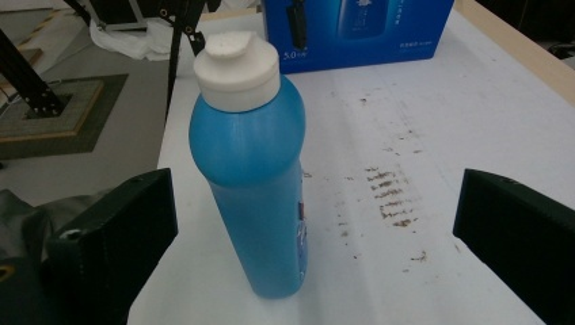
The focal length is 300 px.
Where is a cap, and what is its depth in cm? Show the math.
Location: (236, 68)
Edge pixels: (195, 71), (278, 71)
Apparent span = 278 − 195 = 83 px
Actual span ≈ 3.0 cm
Distance from the camera = focal length × actual span / apparent span = 300 × 3.0 / 83 = 10.8 cm
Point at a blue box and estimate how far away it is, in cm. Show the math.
Location: (328, 34)
Edge pixels: (267, 36), (440, 36)
Apparent span = 440 − 267 = 173 px
Actual span ≈ 24.4 cm
Distance from the camera = focal length × actual span / apparent span = 300 × 24.4 / 173 = 42.3 cm
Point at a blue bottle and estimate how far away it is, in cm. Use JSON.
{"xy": [248, 117], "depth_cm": 11.3}
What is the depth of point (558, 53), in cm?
156.0
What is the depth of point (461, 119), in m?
0.353
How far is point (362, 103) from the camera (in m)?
0.381
